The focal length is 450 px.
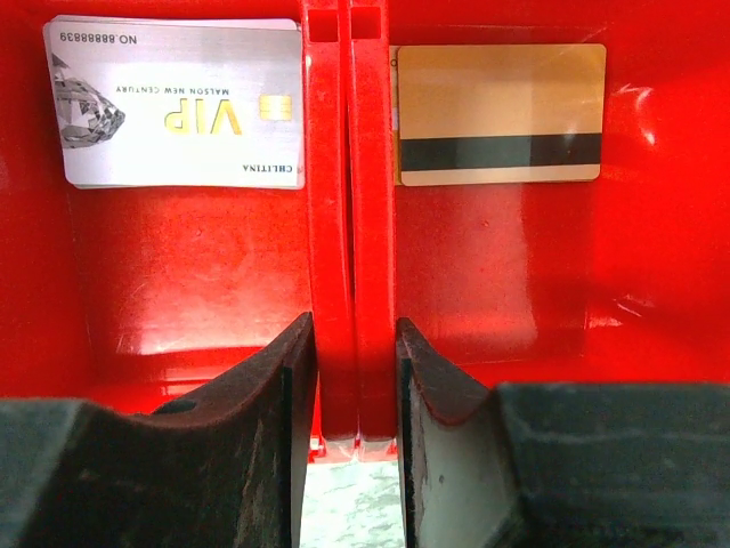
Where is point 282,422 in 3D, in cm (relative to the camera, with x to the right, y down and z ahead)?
(-1.8, 2.9, 8.7)

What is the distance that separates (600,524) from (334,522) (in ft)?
0.73

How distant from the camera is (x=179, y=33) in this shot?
154mm

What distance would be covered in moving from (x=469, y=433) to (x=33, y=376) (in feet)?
0.57

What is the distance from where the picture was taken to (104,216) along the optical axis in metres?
0.18

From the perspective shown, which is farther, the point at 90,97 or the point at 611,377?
the point at 611,377

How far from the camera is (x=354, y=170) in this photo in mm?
112

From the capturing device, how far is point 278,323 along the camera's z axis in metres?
0.19

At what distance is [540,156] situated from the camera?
0.609 feet

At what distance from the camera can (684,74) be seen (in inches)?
6.19

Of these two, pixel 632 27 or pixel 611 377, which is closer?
pixel 632 27

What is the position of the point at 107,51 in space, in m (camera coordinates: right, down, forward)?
(-0.092, -0.076, 0.153)

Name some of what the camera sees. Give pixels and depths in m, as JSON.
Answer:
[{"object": "silver-grey VIP credit card", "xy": [177, 103], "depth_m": 0.157}]

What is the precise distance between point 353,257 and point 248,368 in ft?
0.13

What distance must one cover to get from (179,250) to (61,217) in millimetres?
44

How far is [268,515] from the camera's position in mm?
75

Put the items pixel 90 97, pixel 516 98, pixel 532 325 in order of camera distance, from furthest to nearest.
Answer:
pixel 532 325 > pixel 516 98 > pixel 90 97

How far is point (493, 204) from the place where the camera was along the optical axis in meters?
0.19
